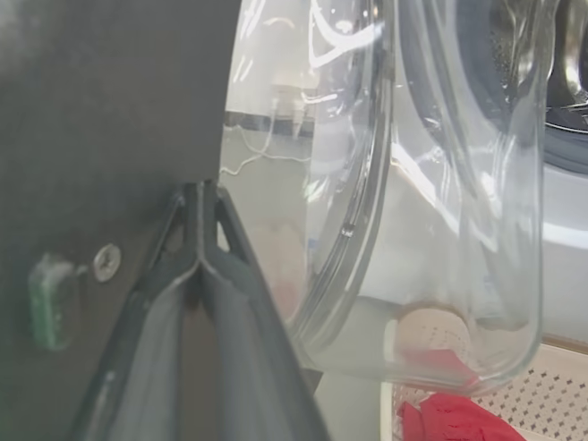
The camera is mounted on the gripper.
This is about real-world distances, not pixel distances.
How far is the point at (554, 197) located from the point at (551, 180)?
Approx. 2.1 centimeters.

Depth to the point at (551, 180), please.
Approx. 52.5 centimeters.

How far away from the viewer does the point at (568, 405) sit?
Approx. 58.1 centimeters.

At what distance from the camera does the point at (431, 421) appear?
Approx. 58.3 centimeters.

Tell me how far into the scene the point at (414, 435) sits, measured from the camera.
Approx. 58.6 centimeters.

